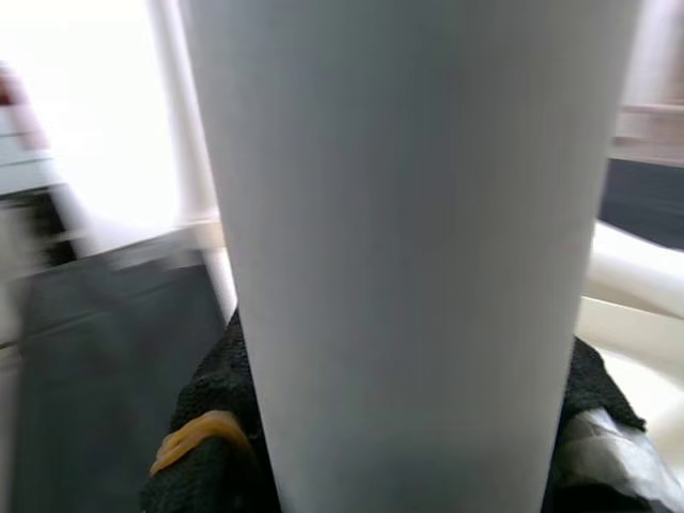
Report the depth value at the point at (x=538, y=33). (Unit: centimeters) No need to be exact. Reply in plain English.
The range from the camera to the point at (x=538, y=33) is 4 centimeters.
Measure how far the point at (x=538, y=33) and the point at (x=244, y=131) are from each other. (Unit: centimeters) No need to be exact. Reply in plain English.
The segment joining the point at (x=538, y=33) and the point at (x=244, y=131) has a length of 3 centimeters.
How far does the point at (x=359, y=313) lie from the point of view of this shot in centimeters? No need to be exact. Reply in plain English.
Seen from the camera, the point at (x=359, y=313) lies at a depth of 5 centimeters.
Check: the point at (x=492, y=241) nearer than 10 centimeters to camera? Return a boolean.
true
Does the point at (x=244, y=131) sit beyond the 9 centimeters mark from the camera? Return a boolean.
false
